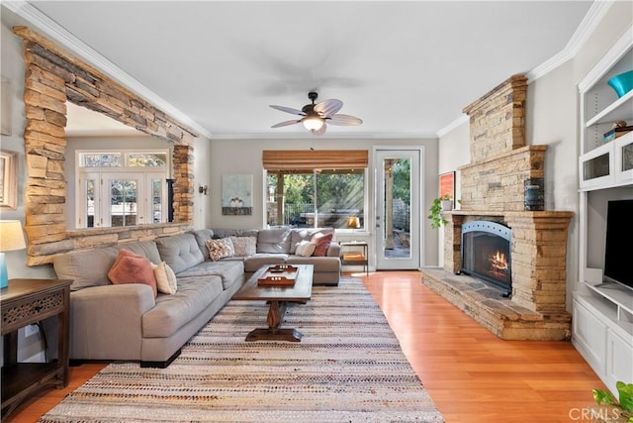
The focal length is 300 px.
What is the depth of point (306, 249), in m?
5.04
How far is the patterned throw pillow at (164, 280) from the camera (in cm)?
288.3
